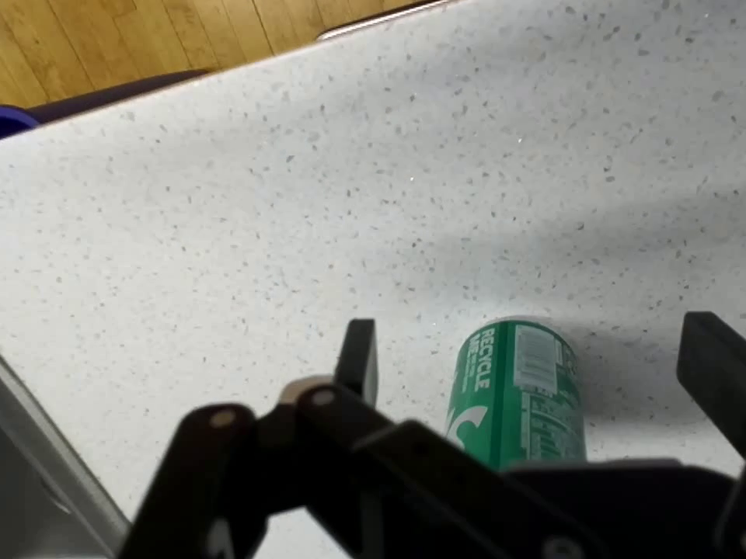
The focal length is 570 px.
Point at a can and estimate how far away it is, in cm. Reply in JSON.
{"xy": [514, 408], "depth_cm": 21.5}
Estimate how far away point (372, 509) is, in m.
0.097
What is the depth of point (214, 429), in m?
0.104
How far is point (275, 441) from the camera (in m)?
0.112
